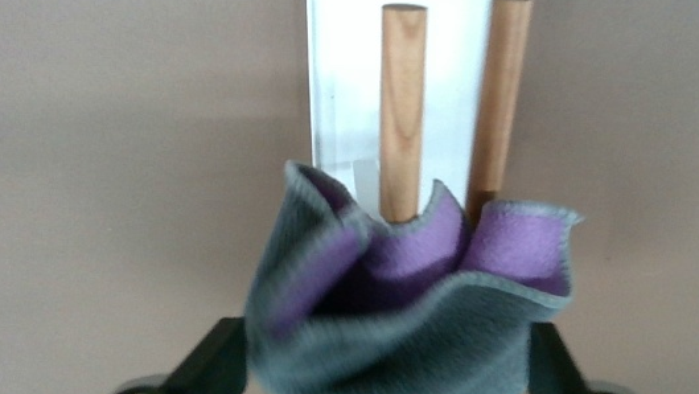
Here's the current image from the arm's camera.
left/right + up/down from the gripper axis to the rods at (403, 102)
0.4 centimeters to the right; 8.1 centimeters up.
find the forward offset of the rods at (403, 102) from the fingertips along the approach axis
1.3 centimeters.
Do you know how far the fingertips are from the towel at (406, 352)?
2.6 centimeters.
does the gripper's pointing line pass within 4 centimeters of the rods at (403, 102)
Nope.
